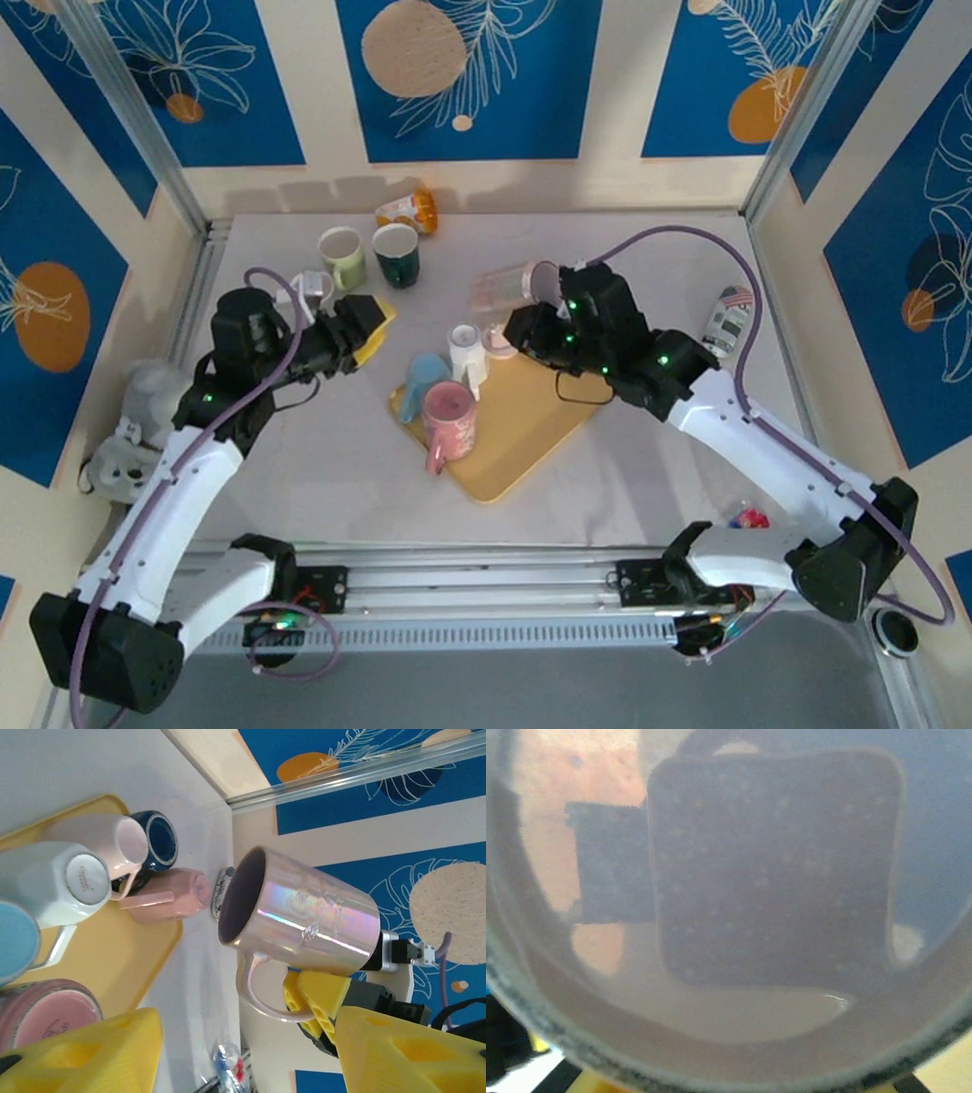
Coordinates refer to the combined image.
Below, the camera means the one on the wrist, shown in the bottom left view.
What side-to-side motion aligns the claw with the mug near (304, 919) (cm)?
right 4.2cm

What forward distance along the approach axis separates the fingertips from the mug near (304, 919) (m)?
about 0.125m

